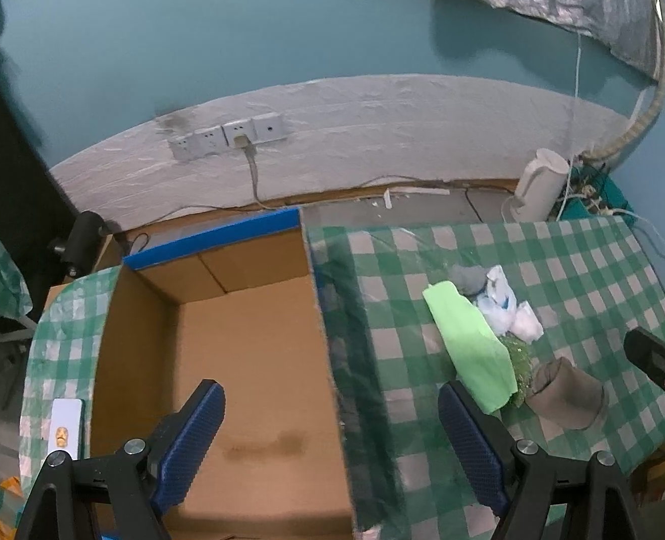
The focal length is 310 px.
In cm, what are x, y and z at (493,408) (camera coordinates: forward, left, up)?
(22.5, -14.3, -11.8)

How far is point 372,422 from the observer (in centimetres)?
27.2

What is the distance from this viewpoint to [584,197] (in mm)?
794

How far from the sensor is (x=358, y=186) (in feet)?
3.234

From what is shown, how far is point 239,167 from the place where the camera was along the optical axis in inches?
34.33

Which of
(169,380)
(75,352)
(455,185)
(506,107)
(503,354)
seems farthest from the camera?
(455,185)

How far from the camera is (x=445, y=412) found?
0.102 metres

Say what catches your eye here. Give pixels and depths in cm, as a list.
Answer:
- box (251, 362): 33.1 cm

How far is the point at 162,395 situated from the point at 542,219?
44.16 inches

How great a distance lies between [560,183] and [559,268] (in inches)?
21.86

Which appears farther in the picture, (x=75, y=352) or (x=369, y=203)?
(x=369, y=203)

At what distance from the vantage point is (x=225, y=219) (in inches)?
39.39

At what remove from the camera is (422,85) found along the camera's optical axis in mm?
699

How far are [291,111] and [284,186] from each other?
10.51 inches

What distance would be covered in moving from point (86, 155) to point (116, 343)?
2.743ft

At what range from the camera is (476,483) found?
0.224ft

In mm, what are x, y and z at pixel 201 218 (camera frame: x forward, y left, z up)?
(1003, 453, 185)

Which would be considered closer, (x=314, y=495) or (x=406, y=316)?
(x=314, y=495)
